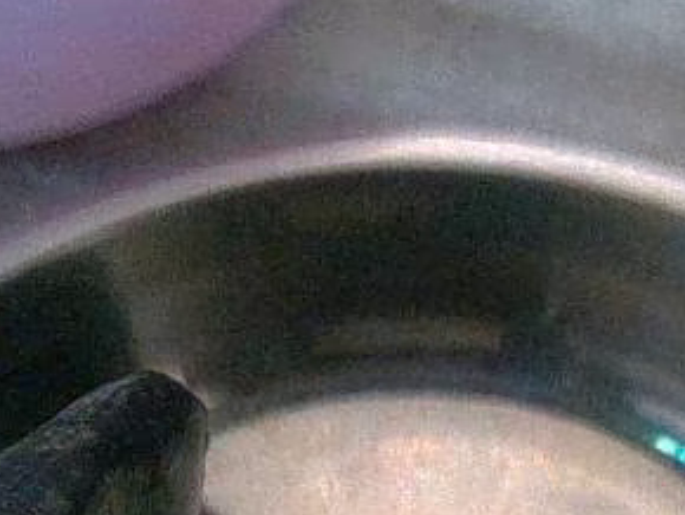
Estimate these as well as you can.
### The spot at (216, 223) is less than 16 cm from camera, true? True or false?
True

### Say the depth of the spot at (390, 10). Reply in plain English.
Looking through the camera, the spot at (390, 10) is about 17.1 cm away.

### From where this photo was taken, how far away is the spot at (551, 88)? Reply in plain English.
In camera coordinates, the spot at (551, 88) has a depth of 15.9 cm.

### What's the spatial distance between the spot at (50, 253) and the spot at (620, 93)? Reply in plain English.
The estimated distance from the spot at (620, 93) to the spot at (50, 253) is 9.5 cm.

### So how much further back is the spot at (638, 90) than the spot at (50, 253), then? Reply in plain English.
How much farther the spot at (638, 90) is than the spot at (50, 253) from the camera: 4.8 cm.

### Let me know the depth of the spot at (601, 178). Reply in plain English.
In camera coordinates, the spot at (601, 178) has a depth of 11.4 cm.

